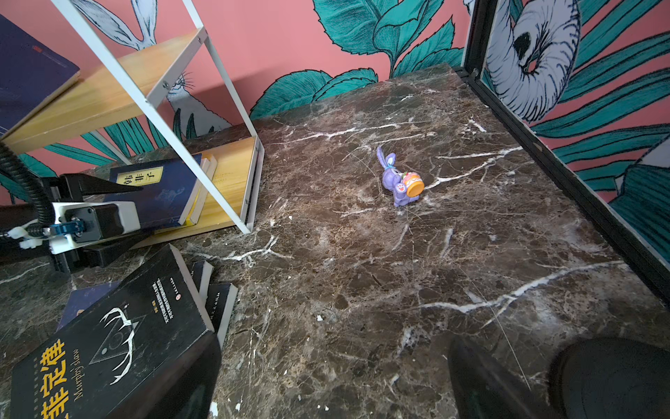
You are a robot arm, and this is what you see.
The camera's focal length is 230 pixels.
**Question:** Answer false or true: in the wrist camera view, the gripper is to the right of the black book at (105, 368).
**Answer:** true

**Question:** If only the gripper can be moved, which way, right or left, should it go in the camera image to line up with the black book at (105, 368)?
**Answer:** left

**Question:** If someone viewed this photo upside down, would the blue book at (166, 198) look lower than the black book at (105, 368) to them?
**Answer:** yes

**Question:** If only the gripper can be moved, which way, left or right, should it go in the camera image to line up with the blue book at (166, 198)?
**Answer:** left

